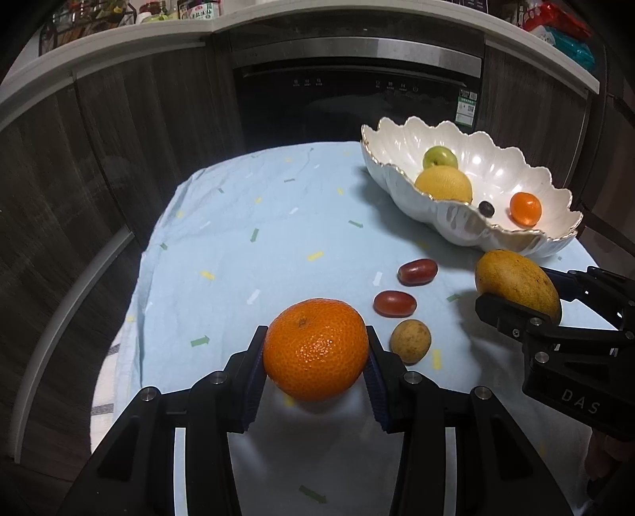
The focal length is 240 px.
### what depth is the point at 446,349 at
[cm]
14.1

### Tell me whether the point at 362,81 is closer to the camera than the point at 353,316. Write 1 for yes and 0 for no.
0

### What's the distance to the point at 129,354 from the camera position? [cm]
13.7

